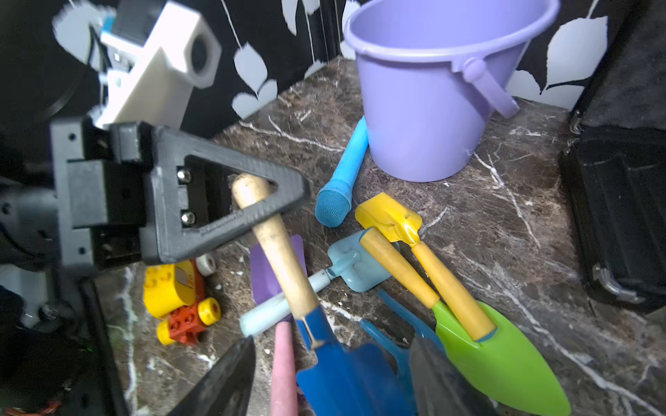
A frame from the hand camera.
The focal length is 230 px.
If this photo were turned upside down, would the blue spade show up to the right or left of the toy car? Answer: left
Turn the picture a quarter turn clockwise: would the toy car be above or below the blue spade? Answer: above
